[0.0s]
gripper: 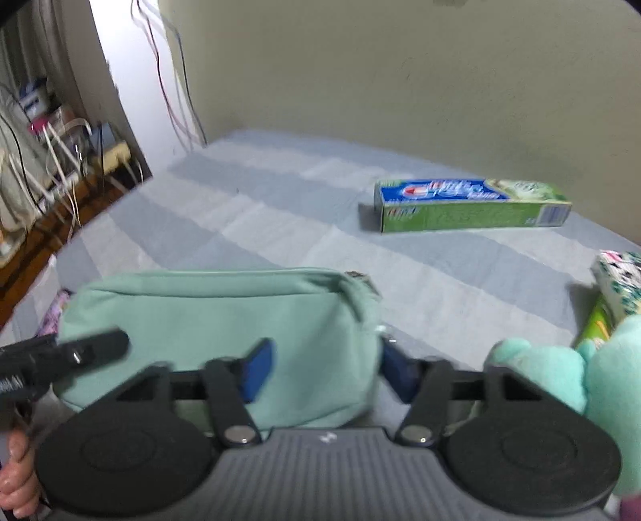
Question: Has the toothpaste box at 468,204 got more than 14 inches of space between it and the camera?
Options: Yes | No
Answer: No

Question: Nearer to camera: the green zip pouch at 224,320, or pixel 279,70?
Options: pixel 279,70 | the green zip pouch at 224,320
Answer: the green zip pouch at 224,320

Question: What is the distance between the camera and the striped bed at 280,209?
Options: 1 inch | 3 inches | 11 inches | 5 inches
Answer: 11 inches

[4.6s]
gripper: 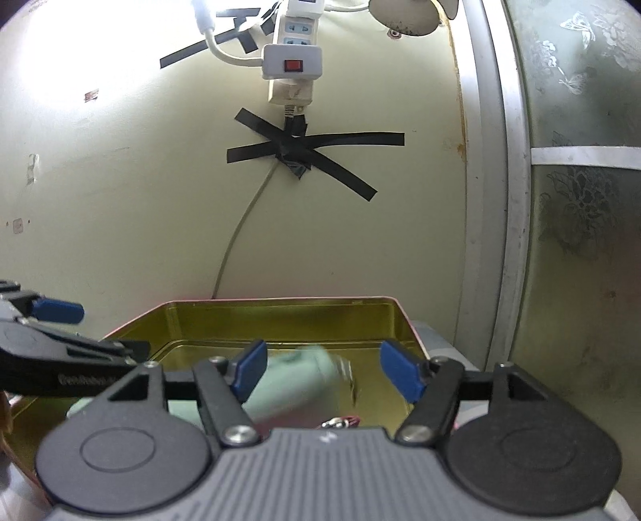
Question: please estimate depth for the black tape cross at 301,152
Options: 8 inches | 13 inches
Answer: 13 inches

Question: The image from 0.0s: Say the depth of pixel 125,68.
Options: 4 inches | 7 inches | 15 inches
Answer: 15 inches

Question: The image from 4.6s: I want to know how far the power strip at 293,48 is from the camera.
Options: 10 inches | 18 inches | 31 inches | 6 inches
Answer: 10 inches

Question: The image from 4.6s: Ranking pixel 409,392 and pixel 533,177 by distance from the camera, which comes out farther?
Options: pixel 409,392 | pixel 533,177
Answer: pixel 533,177

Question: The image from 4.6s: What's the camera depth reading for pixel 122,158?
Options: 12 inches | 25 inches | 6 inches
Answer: 12 inches

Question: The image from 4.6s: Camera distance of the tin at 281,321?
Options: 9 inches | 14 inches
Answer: 14 inches

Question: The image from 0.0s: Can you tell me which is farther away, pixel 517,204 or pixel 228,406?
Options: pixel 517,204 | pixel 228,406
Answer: pixel 517,204

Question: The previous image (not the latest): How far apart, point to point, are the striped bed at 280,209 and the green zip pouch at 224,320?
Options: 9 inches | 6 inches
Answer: 6 inches

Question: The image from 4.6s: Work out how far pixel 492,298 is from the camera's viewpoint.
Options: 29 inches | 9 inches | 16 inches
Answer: 16 inches

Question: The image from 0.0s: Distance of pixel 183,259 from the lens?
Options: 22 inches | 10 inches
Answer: 10 inches

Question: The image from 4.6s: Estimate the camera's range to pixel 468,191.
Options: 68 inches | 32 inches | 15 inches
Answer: 15 inches

